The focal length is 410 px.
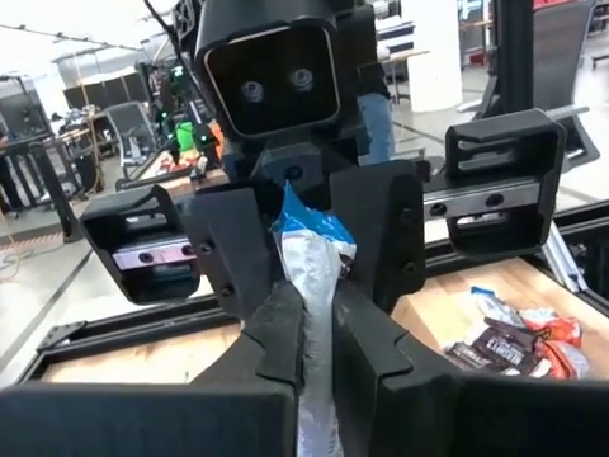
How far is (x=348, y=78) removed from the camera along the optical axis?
15.3cm

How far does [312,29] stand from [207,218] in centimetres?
7.3

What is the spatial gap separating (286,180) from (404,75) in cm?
556.8

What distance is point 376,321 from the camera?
0.080m

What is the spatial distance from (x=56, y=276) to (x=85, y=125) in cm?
231.5

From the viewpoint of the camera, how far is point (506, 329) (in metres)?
0.459

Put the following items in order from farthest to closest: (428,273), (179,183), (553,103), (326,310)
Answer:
(553,103)
(179,183)
(428,273)
(326,310)

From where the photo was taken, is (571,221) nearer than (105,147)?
Yes

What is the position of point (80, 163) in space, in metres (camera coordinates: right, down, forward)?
(-2.786, -0.812, 4.899)

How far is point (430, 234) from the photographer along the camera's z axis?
72.2 cm

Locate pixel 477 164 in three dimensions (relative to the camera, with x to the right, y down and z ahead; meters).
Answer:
(0.066, -0.024, 0.162)

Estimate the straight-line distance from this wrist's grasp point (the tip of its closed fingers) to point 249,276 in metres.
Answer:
0.040

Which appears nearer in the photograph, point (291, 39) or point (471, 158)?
point (291, 39)

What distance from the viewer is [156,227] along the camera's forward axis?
0.579ft

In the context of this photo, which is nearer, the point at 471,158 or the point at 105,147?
the point at 471,158

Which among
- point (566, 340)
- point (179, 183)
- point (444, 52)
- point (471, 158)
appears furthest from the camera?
point (444, 52)

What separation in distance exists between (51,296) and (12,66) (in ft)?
9.892

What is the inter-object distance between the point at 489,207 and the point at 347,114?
0.065m

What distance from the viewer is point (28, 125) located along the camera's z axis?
4490 millimetres

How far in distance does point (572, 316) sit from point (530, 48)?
12.72 inches

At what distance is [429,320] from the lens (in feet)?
1.754

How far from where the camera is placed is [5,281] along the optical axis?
345.7 cm

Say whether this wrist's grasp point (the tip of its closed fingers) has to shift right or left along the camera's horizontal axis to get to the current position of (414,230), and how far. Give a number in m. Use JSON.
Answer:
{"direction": "right", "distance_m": 0.036}

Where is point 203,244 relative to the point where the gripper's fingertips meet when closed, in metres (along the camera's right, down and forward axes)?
(-0.040, -0.014, 0.041)

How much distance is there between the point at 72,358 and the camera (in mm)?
597

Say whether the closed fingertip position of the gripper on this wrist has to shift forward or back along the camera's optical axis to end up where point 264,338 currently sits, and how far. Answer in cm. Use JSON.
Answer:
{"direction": "back", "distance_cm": 3.8}

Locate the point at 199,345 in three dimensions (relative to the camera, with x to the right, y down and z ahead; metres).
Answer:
(-0.150, 0.167, 0.574)
